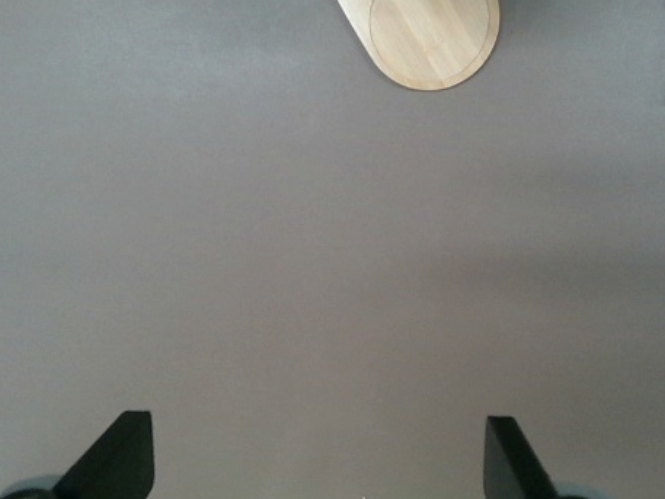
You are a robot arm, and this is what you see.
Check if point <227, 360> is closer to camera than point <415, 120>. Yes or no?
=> No.
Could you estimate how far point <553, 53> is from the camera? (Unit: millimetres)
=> 555mm.
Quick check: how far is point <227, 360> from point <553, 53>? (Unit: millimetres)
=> 493mm.
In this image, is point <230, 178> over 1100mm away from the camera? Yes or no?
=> No.
